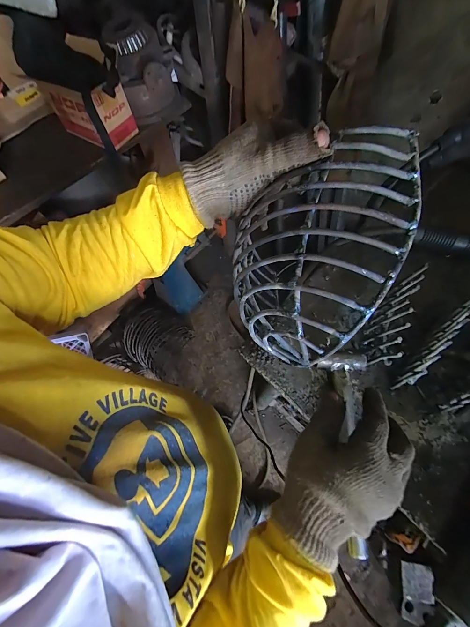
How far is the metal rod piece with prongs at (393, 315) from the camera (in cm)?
41.7
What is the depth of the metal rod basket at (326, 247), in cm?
26.6
